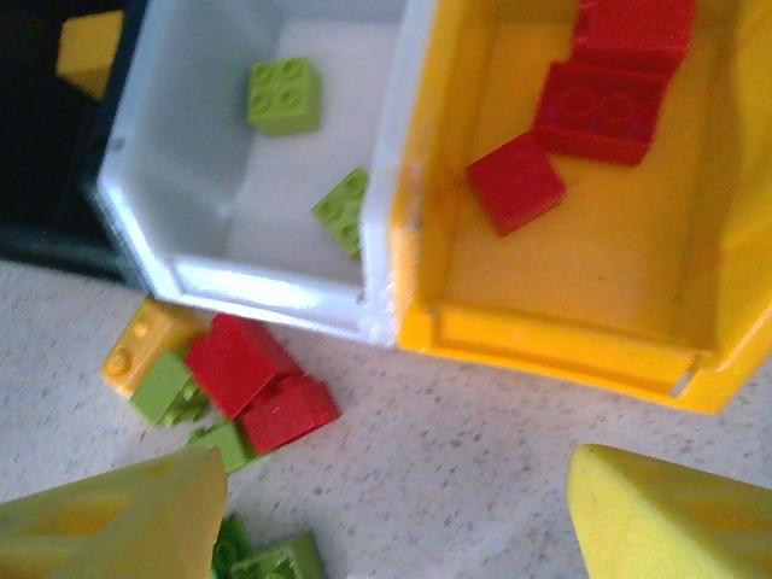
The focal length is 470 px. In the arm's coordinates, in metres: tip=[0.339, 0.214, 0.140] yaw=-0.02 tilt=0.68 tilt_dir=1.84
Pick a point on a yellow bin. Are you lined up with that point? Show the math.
Yellow bin: pixel (633, 292)
Where the gripper would land if it went straight down: (458, 420)
Error right in the picture ≈ 0.079 m
Error up in the picture ≈ 0.055 m
Picture right, in the arm's axes = (cos(yaw), sin(yaw)) = (cos(-0.02), sin(-0.02)) = (1.000, -0.020)
Picture up, in the arm's axes = (-sin(yaw), cos(yaw)) = (0.020, 1.000)
Move = error right * picture right + error up * picture up = 0.079 * (1.000, -0.020) + 0.055 * (0.020, 1.000) = (0.080, 0.053) m
Goal = tip + move = (0.339, 0.214) + (0.080, 0.053) = (0.419, 0.267) m
Length of the move = sqrt(0.080^2 + 0.053^2) = 0.096 m
Lined up (within 0.02 m)? 0.096 >= 0.02, so no
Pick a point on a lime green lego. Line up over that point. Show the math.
Lime green lego: pixel (285, 87)
Where the gripper would land if it went straight down: (458, 420)
Error right in the picture ≈ -0.076 m
Error up in the picture ≈ 0.165 m
Picture right, in the arm's axes = (cos(yaw), sin(yaw)) = (cos(-0.02), sin(-0.02)) = (1.000, -0.020)
Picture up, in the arm's axes = (-sin(yaw), cos(yaw)) = (0.020, 1.000)
Move = error right * picture right + error up * picture up = -0.076 * (1.000, -0.020) + 0.165 * (0.020, 1.000) = (-0.073, 0.167) m
Goal = tip + move = (0.339, 0.214) + (-0.073, 0.167) = (0.266, 0.381) m
Length of the move = sqrt((-0.073)^2 + 0.167^2) = 0.182 m
Already lined up (within 0.02 m)? 0.182 >= 0.02, so no
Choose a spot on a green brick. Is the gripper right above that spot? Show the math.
Green brick: pixel (170, 398)
Where the gripper would land if it went straight down: (458, 420)
Error right in the picture ≈ -0.128 m
Error up in the picture ≈ 0.011 m
Picture right, in the arm's axes = (cos(yaw), sin(yaw)) = (cos(-0.02), sin(-0.02)) = (1.000, -0.020)
Picture up, in the arm's axes = (-sin(yaw), cos(yaw)) = (0.020, 1.000)
Move = error right * picture right + error up * picture up = -0.128 * (1.000, -0.020) + 0.011 * (0.020, 1.000) = (-0.128, 0.014) m
Goal = tip + move = (0.339, 0.214) + (-0.128, 0.014) = (0.211, 0.228) m
Length of the move = sqrt((-0.128)^2 + 0.014^2) = 0.129 m
Lined up (within 0.02 m)? 0.129 >= 0.02, so no
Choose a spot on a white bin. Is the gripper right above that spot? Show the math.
White bin: pixel (208, 199)
Where the gripper would land if it went straight down: (458, 420)
Error right in the picture ≈ -0.116 m
Error up in the picture ≈ 0.109 m
Picture right, in the arm's axes = (cos(yaw), sin(yaw)) = (cos(-0.02), sin(-0.02)) = (1.000, -0.020)
Picture up, in the arm's axes = (-sin(yaw), cos(yaw)) = (0.020, 1.000)
Move = error right * picture right + error up * picture up = -0.116 * (1.000, -0.020) + 0.109 * (0.020, 1.000) = (-0.114, 0.111) m
Goal = tip + move = (0.339, 0.214) + (-0.114, 0.111) = (0.225, 0.325) m
Length of the move = sqrt((-0.114)^2 + 0.111^2) = 0.159 m
Lined up (within 0.02 m)? 0.159 >= 0.02, so no
